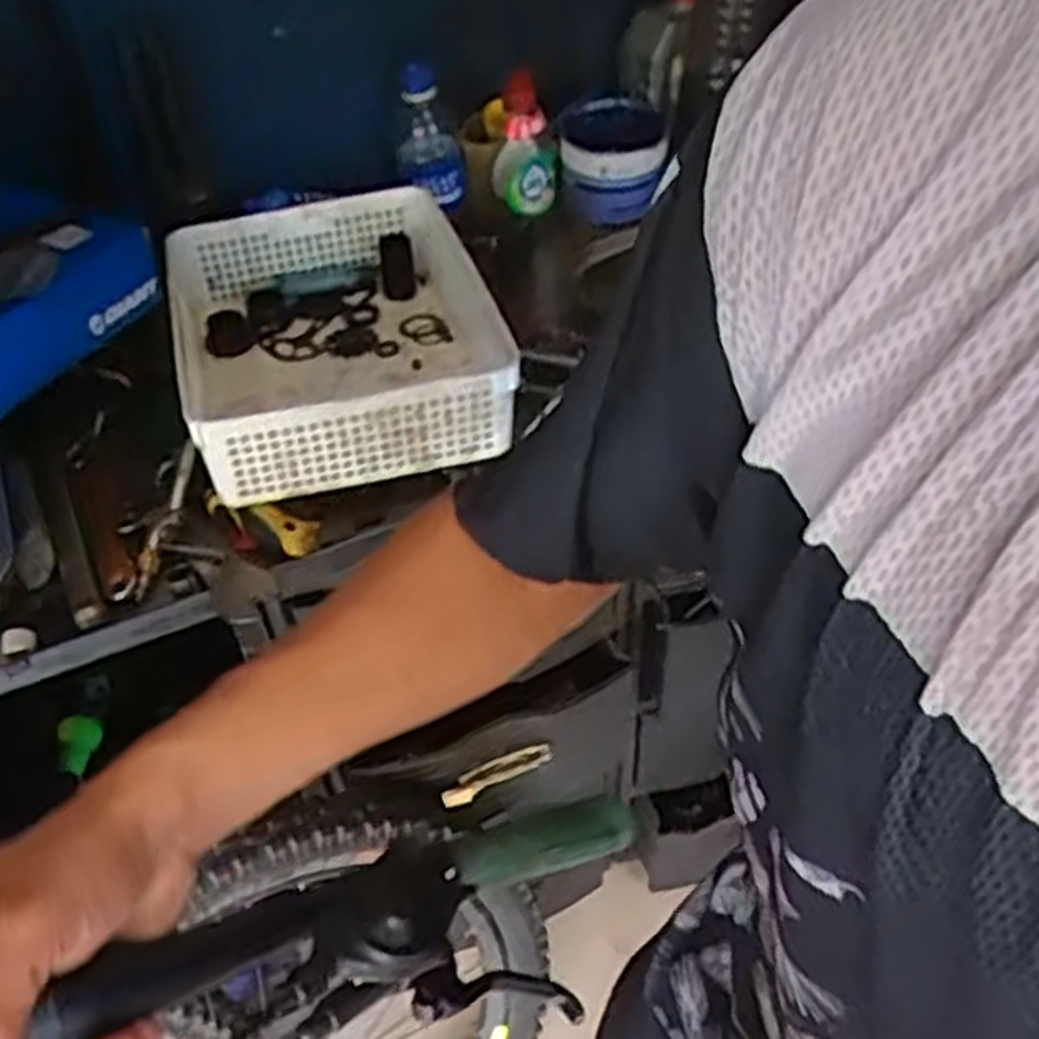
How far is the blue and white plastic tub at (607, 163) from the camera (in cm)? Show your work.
Edges: (611, 96), (611, 228)
True size ≈ 13.2 cm
Size in the image = 228 − 96 = 132 px
Focal length ≈ 1040 px
Distance = focal length × true size / size in the image = 1040 × 13.2 / 132 = 104.0 cm
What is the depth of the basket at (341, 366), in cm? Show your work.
Edges: (175, 380), (504, 318)
True size ≈ 28.7 cm
Size in the image = √((504 − 175)² + (380 − 318)²) = 335 px
Distance = focal length × true size / size in the image = 1040 × 28.7 / 335 = 89.1 cm
